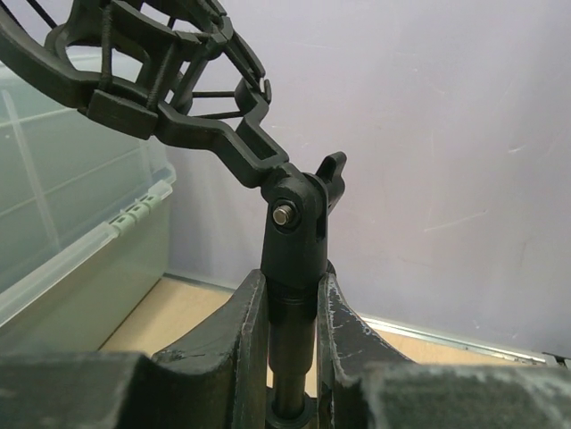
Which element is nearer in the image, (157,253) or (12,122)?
(12,122)

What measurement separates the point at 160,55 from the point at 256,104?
3.9 cm

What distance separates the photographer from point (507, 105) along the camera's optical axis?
0.30 metres

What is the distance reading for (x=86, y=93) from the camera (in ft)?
0.35

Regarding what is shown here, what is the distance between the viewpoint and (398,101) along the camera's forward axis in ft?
1.08

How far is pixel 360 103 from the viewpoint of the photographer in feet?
1.12

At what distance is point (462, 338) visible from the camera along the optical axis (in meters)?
0.39

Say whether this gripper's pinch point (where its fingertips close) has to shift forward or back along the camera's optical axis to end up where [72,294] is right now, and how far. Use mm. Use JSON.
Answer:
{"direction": "forward", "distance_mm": 111}

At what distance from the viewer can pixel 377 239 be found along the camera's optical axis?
38.6 cm

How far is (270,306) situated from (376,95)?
277 mm

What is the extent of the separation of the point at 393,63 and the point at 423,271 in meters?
0.20

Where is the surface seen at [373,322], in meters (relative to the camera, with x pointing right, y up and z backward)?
(0.092, -0.112, -0.395)

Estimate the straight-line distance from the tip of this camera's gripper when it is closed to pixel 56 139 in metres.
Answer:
0.18

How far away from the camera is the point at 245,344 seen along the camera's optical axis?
0.263ft

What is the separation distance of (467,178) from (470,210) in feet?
0.10

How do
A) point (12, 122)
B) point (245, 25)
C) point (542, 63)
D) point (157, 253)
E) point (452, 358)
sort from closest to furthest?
point (12, 122) < point (542, 63) < point (452, 358) < point (245, 25) < point (157, 253)

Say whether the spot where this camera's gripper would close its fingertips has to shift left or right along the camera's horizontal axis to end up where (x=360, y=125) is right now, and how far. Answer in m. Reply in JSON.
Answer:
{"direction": "right", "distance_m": 0.065}

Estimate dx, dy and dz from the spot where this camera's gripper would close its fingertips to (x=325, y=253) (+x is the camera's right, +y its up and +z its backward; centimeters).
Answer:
(0.9, 1.2, 1.7)

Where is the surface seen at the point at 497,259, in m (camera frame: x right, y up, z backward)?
(0.204, -0.043, -0.354)

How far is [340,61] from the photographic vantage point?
33.4cm

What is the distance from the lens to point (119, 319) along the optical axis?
34.1 centimetres

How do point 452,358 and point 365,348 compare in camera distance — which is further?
point 452,358

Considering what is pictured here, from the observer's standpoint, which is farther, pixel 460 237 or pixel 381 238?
pixel 381 238

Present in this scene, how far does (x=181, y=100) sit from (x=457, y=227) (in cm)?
30.3

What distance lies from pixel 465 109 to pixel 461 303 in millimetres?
195

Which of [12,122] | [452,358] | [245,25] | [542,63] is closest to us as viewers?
[12,122]

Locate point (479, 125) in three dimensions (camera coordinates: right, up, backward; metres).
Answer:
(0.166, 0.076, -0.316)
